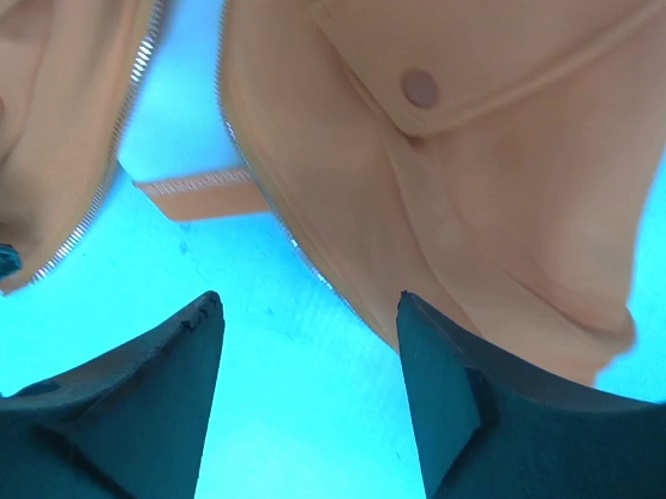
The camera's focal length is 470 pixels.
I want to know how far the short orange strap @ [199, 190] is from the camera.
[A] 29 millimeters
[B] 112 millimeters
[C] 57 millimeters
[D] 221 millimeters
[D] 221 millimeters
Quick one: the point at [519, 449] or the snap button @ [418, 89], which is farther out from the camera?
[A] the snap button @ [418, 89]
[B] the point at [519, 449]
[A] the snap button @ [418, 89]
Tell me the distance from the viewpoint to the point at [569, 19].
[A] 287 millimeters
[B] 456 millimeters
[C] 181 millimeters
[C] 181 millimeters
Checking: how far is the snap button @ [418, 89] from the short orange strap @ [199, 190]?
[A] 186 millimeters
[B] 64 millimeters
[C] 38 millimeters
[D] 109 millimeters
[D] 109 millimeters
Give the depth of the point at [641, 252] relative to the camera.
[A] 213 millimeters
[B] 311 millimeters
[A] 213 millimeters
